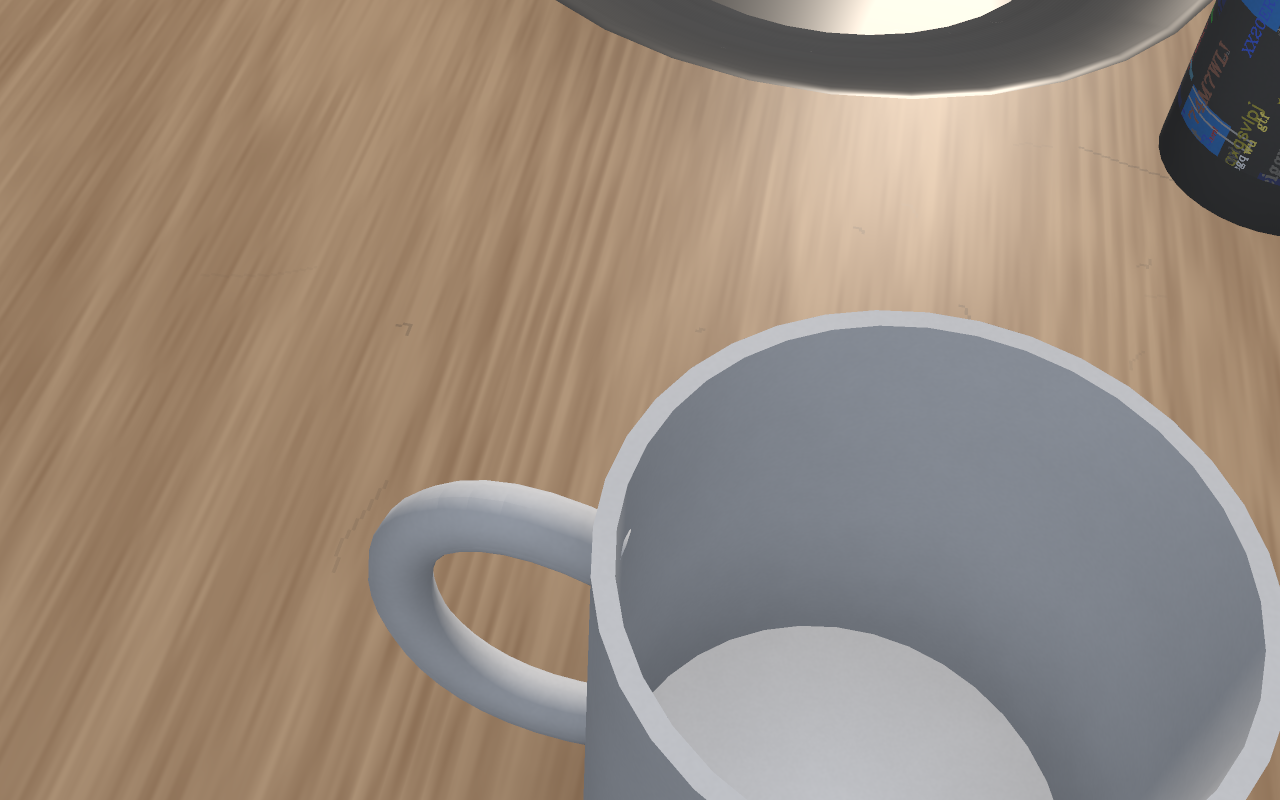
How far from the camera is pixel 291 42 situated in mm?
375

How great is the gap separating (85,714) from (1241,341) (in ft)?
0.845

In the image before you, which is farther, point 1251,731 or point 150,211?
point 150,211

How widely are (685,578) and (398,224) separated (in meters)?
0.140

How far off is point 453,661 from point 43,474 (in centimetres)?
11.2

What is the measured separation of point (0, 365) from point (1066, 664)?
225 millimetres

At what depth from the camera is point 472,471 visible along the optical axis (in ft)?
0.947

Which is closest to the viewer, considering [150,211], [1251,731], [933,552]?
[1251,731]

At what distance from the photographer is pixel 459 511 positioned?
0.191 meters

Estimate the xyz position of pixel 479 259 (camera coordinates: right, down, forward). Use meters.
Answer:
(-0.038, -0.033, 0.327)

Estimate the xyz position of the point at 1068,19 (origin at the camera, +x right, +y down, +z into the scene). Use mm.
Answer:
(116, -103, 378)

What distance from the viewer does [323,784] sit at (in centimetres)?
24.5

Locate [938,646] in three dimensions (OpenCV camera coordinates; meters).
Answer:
(0.055, 0.045, 0.257)

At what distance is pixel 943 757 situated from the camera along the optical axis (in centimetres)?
24.9

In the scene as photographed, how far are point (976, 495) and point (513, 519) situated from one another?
0.259 feet

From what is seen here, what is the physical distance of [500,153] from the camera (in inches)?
13.81

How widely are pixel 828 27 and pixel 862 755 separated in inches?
8.41

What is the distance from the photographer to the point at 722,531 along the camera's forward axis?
0.228m

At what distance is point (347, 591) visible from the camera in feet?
0.884

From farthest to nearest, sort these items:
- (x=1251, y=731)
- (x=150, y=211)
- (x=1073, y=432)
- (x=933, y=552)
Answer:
1. (x=150, y=211)
2. (x=933, y=552)
3. (x=1073, y=432)
4. (x=1251, y=731)

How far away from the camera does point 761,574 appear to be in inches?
9.70

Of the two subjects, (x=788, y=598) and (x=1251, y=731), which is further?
(x=788, y=598)
